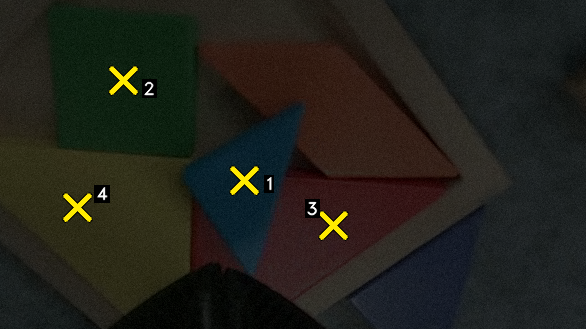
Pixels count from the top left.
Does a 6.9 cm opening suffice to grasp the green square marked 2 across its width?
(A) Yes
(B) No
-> (A) Yes
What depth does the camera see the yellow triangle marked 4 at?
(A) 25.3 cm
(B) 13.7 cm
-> (B) 13.7 cm
